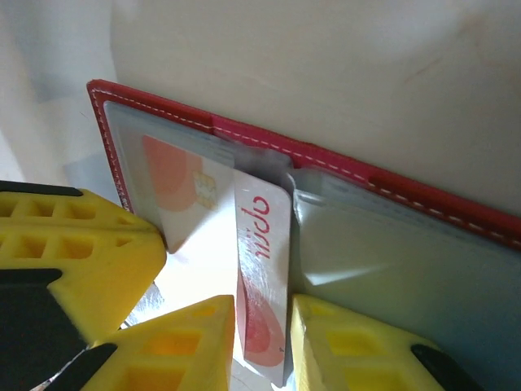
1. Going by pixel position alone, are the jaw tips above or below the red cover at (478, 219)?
below
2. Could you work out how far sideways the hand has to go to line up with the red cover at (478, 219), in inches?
right 1.4in
